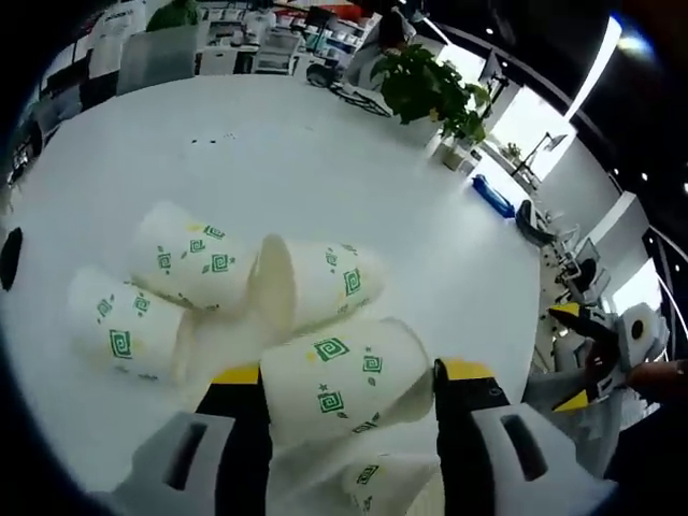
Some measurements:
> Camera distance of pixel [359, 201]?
Around 31.6 centimetres.
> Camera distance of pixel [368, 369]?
Around 9.3 centimetres.
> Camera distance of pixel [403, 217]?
Around 33.5 centimetres.
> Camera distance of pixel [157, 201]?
Around 18.7 centimetres.
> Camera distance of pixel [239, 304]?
Around 13.8 centimetres.
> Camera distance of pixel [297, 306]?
Around 13.5 centimetres.
